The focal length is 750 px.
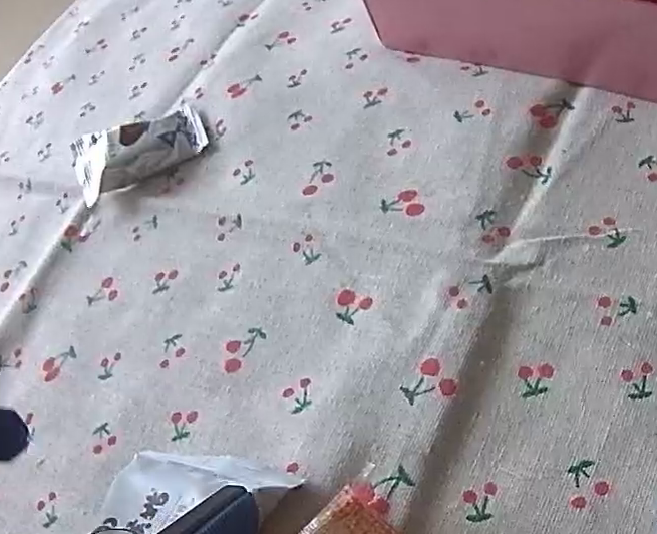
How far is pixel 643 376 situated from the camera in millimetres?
194

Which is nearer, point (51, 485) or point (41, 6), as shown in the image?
point (51, 485)

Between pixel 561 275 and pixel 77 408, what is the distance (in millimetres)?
176

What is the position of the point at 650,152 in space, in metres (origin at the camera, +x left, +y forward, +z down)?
(-0.110, 0.241, -0.041)

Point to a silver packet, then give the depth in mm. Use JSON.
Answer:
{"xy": [139, 151], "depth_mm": 324}

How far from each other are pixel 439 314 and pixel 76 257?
172 millimetres

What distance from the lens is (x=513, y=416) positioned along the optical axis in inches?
7.94

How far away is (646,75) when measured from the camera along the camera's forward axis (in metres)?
0.245

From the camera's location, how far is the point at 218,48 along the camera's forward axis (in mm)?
381

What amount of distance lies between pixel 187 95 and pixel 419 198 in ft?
0.514

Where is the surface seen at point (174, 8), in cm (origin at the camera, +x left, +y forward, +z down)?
(9.8, 43.4, -15.6)

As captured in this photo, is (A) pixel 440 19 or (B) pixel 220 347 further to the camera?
(A) pixel 440 19

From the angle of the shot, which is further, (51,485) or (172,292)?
(172,292)

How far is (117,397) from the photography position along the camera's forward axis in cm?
25.8

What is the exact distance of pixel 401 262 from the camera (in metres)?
0.244

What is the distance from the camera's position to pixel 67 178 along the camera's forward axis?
359mm

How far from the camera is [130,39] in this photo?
43.2cm

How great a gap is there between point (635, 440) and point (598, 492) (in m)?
0.018

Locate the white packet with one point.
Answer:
(181, 491)
